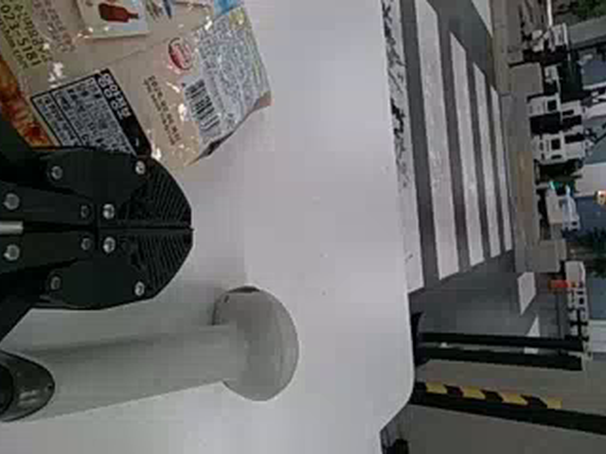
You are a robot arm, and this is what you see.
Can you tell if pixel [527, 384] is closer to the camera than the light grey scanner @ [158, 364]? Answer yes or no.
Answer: no
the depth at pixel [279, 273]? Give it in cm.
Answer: 36
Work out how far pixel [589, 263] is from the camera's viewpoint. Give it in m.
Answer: 12.26
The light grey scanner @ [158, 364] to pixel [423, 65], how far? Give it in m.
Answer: 3.34
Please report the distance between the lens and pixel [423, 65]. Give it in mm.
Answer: 3106
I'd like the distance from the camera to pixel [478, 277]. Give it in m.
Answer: 4.03
